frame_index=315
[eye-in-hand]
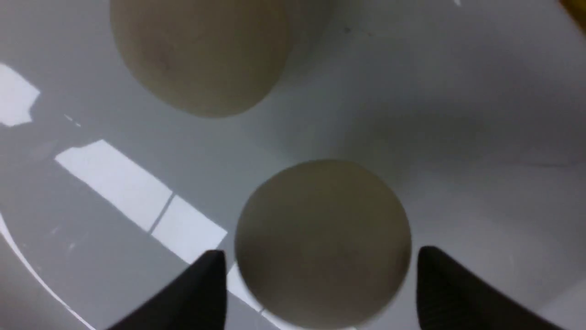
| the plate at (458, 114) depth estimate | 0.153 m |
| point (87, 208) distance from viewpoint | 0.190 m |
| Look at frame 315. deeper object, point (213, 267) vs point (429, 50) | point (429, 50) |
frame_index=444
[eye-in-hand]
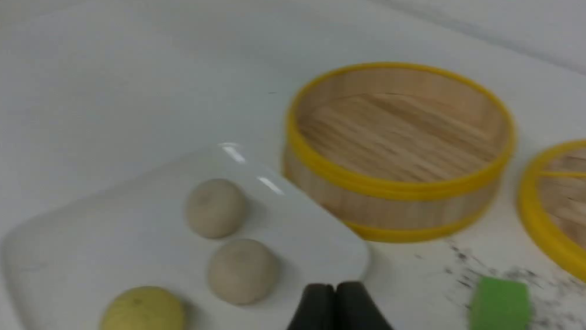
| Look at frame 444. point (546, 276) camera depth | 0.445 m |
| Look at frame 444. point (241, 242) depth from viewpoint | 0.417 m |
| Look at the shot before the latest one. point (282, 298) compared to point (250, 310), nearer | point (282, 298) |
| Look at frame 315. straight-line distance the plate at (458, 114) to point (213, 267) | 0.104 m |
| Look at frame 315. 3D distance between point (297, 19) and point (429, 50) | 0.049 m |
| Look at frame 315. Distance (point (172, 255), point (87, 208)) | 0.044 m |
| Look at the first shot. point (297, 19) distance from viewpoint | 0.154 m |
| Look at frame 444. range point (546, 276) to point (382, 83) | 0.285 m |
